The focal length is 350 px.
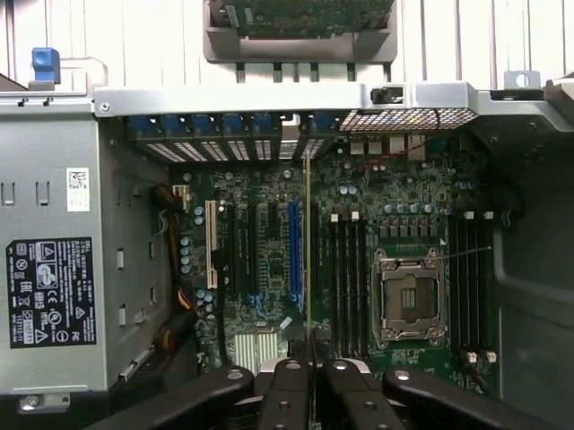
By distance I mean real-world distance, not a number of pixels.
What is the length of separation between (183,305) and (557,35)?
0.490 m

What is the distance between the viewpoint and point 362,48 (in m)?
0.366

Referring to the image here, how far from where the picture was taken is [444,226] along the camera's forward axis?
1.190ft

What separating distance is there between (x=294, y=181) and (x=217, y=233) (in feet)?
0.306

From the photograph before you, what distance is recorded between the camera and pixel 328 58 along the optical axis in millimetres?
376

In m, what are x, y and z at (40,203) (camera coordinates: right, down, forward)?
(-0.145, -0.009, 0.206)

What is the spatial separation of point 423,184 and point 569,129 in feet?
0.464

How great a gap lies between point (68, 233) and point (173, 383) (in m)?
0.132

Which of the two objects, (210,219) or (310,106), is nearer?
(310,106)

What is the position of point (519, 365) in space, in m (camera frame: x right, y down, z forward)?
(0.223, 0.140, 0.333)

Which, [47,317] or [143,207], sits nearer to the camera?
[47,317]

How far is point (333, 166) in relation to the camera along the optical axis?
1.178 feet

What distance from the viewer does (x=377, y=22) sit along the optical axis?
1.079ft

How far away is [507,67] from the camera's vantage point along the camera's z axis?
38.8 centimetres

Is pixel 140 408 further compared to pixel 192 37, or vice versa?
pixel 192 37

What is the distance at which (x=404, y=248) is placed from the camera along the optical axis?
0.361 m

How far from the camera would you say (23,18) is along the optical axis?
0.367 metres
